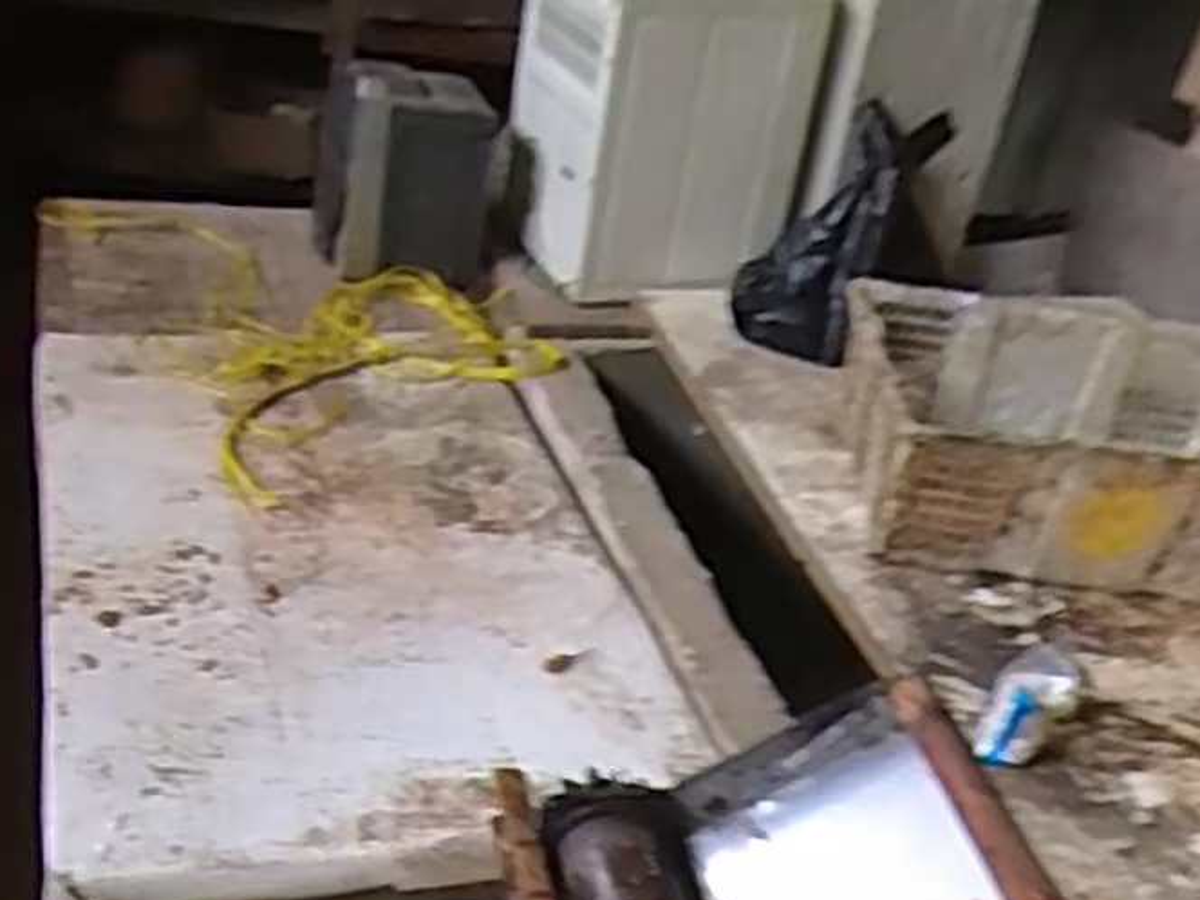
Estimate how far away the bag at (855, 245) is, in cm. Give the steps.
Endpoints: (946, 111), (769, 350)
Actual span ≈ 37.8 cm
Span in pixels = √((946 - 769)² + (350 - 111)²) = 297 px
Focal length ≈ 1350 px
Depth = focal length × actual span / span in pixels = 1350 × 37.8 / 297 = 171.8 cm
